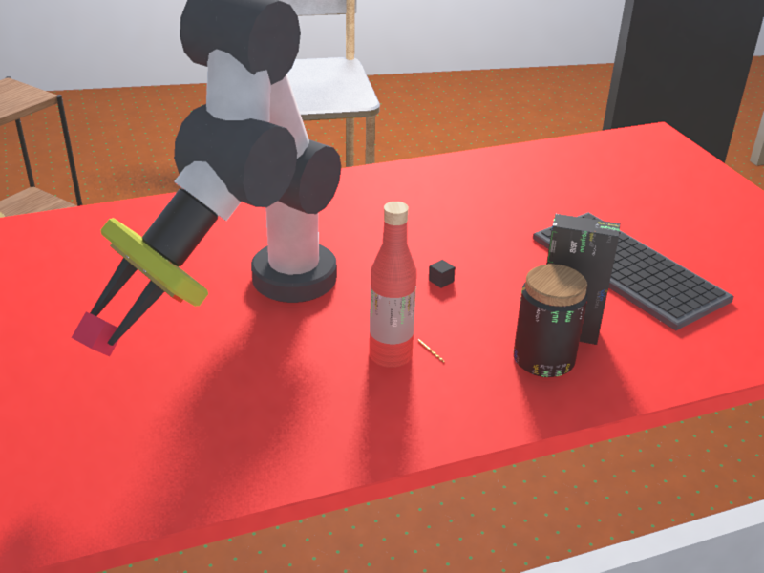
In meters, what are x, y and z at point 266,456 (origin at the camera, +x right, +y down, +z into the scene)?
(-0.138, 0.203, 1.074)

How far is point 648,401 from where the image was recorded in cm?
117.0

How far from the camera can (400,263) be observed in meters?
1.131

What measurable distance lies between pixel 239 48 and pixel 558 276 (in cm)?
49.0

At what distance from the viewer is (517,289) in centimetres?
137.3

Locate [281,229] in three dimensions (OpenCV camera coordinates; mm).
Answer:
(-145, -82, 1290)

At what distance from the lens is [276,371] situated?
3.947 feet

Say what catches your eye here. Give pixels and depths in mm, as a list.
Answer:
- cube (441, 273): 1356 mm
- jar (550, 320): 1145 mm

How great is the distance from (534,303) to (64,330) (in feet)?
2.142

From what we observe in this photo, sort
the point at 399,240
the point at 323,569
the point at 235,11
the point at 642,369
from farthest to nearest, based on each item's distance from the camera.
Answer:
the point at 323,569
the point at 642,369
the point at 399,240
the point at 235,11

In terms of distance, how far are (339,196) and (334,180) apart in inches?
12.57

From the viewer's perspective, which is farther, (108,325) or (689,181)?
(689,181)

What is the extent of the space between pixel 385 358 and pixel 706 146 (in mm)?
1690

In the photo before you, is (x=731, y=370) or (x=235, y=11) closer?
(x=235, y=11)

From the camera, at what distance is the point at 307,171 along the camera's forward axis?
1215 mm

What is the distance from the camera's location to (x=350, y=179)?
165.6cm

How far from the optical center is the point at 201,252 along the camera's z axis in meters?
1.439

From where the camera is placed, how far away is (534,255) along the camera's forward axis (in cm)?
145.5
